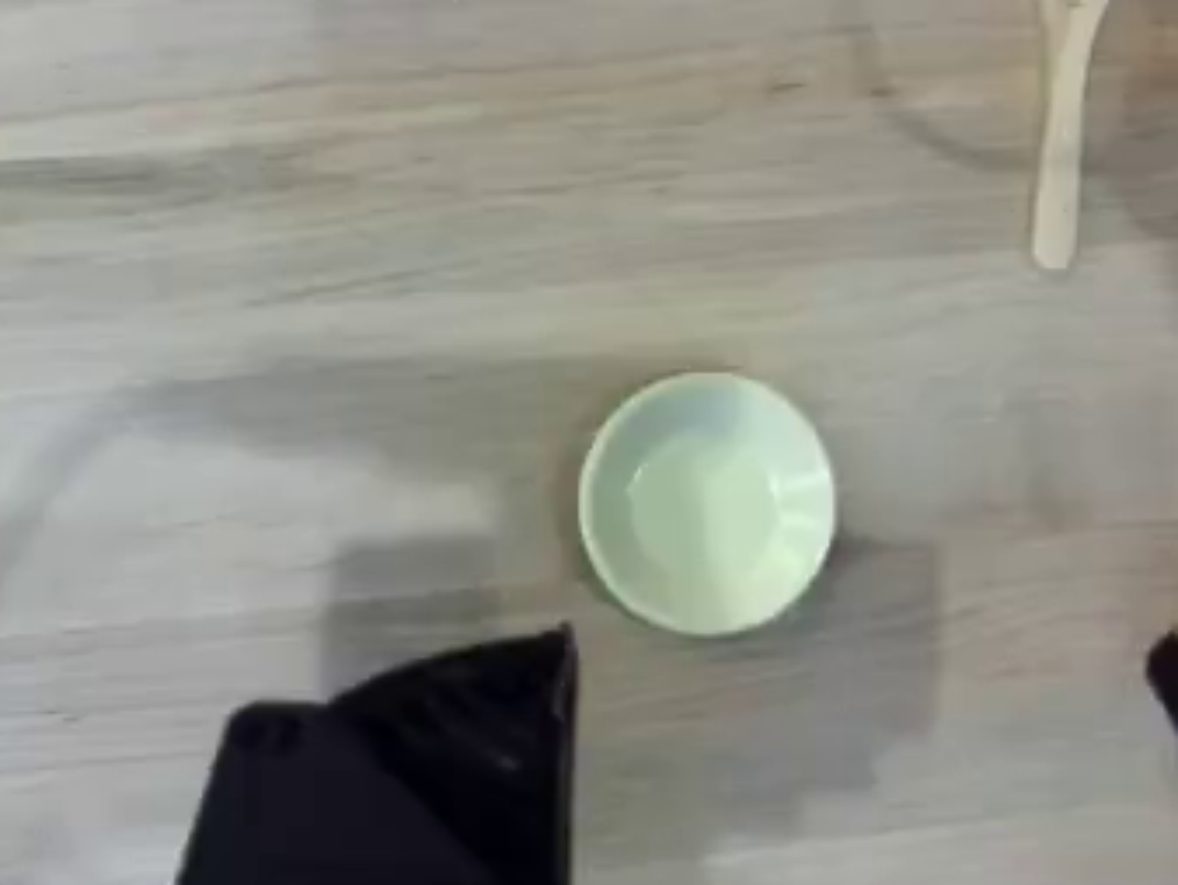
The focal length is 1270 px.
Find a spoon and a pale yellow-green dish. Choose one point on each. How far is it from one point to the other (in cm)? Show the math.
Spoon: pixel (1068, 8), depth ≈ 40.3 cm
Pale yellow-green dish: pixel (705, 486), depth ≈ 39.3 cm
Offset in the image plane ≈ 19.1 cm
Depth offset = 40.3 - 39.3 = 1.0 cm
Distance = sqrt(offset in the image plane^2 + depth offset^2) = sqrt(19.1^2 + 1.0^2) = 19.1 cm
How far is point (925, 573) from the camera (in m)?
0.408
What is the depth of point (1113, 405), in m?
0.414
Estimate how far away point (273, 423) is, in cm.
38.0
